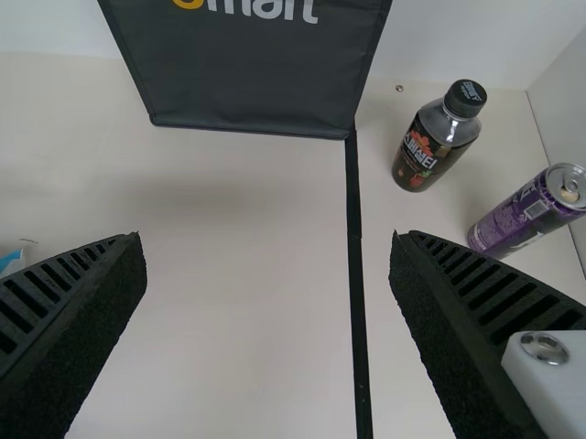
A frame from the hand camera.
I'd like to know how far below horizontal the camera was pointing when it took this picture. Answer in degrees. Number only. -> 64
